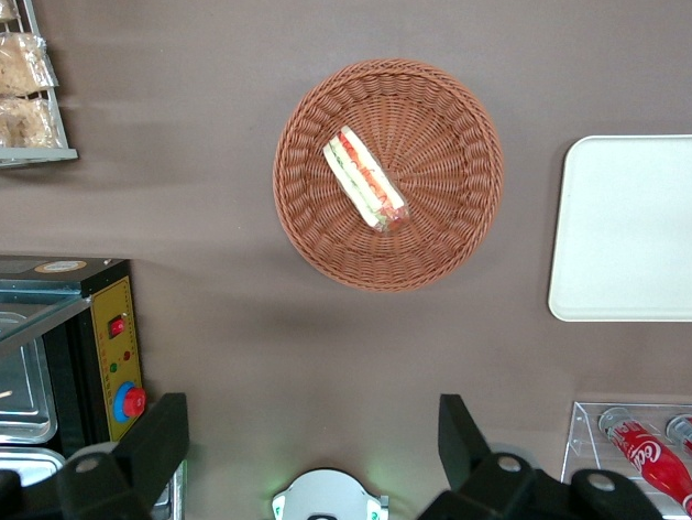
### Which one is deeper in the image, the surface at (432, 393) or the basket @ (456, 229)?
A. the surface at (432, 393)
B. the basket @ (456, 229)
A

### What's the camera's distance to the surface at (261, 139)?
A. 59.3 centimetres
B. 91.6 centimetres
A

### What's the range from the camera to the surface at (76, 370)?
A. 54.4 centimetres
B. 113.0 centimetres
A

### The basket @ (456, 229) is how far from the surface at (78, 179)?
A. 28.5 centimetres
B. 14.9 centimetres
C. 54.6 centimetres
C

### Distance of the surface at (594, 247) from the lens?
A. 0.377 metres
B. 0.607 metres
B

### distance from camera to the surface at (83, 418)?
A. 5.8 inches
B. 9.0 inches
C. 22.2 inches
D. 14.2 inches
C

